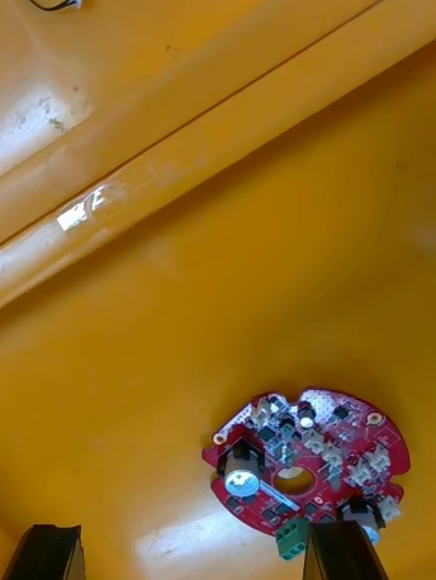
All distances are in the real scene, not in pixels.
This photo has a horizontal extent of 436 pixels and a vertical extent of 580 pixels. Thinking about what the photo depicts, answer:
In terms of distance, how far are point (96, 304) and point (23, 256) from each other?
74mm

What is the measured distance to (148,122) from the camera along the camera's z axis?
13.4cm

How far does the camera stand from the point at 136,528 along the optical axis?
0.249 m

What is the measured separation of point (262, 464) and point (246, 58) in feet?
0.556

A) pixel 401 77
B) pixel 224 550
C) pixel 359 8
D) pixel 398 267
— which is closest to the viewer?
pixel 359 8

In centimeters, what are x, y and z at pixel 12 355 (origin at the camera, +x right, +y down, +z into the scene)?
(-9.3, 2.9, 22.0)

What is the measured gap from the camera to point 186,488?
0.243 metres

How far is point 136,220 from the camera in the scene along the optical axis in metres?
0.142

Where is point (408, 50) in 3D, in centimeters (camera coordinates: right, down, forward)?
(5.0, -6.2, 13.2)

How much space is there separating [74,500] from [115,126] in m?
0.191

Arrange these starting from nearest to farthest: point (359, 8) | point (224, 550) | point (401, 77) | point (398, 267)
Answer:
point (359, 8)
point (401, 77)
point (398, 267)
point (224, 550)

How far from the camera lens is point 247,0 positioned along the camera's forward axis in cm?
18.5

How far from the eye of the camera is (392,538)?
10.11 inches

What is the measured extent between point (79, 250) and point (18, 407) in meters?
0.119

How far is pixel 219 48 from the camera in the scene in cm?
13.0

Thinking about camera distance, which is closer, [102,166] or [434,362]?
[102,166]

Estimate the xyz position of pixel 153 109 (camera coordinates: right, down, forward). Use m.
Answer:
(-0.017, -0.048, 0.134)

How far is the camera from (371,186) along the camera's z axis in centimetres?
20.7

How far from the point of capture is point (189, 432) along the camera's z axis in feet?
0.770

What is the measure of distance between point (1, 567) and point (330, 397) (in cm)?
17.9

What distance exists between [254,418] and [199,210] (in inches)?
3.61

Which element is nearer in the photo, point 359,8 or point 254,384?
point 359,8

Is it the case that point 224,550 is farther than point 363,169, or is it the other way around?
point 224,550
